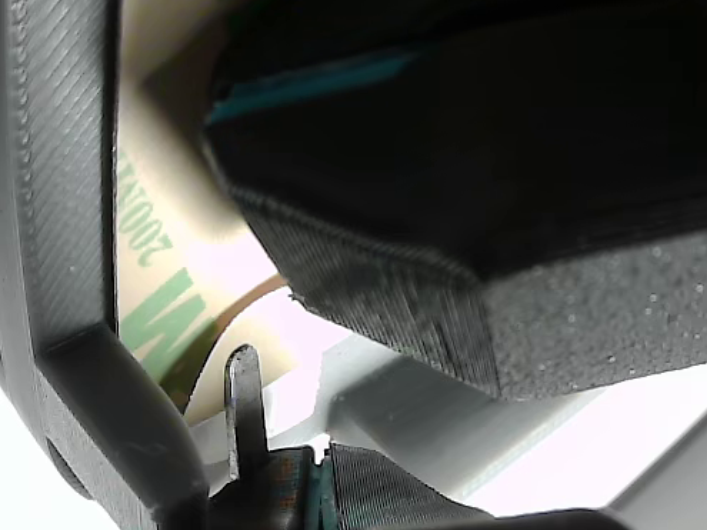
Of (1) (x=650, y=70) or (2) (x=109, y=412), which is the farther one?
(2) (x=109, y=412)

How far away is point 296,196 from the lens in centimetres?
7.1

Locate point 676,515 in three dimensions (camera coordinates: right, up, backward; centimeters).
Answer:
(29.1, -22.7, -82.9)

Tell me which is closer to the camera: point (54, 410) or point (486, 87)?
point (486, 87)

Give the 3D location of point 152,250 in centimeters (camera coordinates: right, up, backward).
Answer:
(-1.9, 0.1, -9.1)

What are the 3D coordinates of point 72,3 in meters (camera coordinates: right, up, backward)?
(-0.021, 0.020, -0.069)

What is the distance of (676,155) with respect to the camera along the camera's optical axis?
61 mm

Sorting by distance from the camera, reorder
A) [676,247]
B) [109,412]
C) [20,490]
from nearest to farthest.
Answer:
[676,247]
[109,412]
[20,490]

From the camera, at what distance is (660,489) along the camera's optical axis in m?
0.843

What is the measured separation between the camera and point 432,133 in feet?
0.222

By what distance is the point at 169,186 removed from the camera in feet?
0.287

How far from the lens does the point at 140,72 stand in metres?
0.077

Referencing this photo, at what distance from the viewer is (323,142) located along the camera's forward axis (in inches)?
2.79

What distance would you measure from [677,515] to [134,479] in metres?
0.838

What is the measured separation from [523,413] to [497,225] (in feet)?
0.283

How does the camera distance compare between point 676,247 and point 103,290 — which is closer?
point 676,247

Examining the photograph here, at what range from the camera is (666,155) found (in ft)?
0.201

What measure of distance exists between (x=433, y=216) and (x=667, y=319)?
2.2 centimetres

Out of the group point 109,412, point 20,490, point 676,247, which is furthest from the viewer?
point 20,490

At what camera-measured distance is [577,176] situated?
6.2cm

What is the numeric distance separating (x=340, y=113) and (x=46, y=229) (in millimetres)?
29

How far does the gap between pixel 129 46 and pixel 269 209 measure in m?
0.018

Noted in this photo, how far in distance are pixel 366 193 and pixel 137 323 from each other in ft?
0.123
